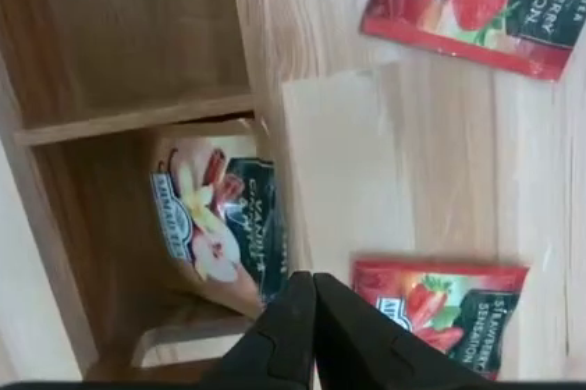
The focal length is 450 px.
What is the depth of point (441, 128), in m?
0.174
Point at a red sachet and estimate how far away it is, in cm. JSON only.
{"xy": [443, 309], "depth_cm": 19.5}
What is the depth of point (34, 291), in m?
0.191
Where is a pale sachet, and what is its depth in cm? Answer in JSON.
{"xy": [219, 222], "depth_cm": 14.5}
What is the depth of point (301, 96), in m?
0.169
